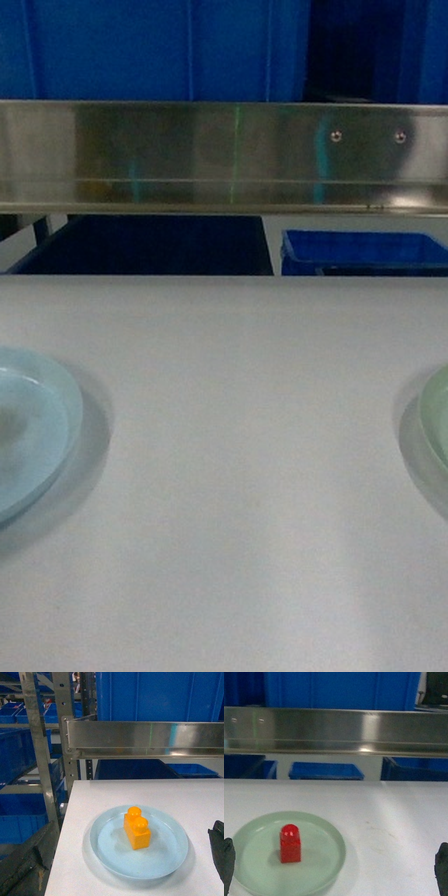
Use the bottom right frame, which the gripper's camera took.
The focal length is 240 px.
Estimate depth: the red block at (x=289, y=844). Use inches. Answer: Roughly 13 inches
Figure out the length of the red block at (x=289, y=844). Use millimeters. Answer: Roughly 59 millimeters
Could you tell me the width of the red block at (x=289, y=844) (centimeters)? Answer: Roughly 3 centimeters
